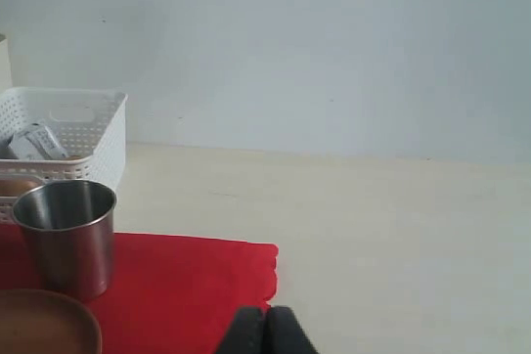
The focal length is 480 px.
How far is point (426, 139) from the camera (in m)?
0.679
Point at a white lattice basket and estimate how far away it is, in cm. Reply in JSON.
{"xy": [85, 118], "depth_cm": 62.6}
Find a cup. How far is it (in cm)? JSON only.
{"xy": [64, 217], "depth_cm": 41.8}
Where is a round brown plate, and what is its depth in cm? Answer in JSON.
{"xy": [26, 346], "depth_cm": 34.8}
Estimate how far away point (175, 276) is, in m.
0.425
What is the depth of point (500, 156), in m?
0.687
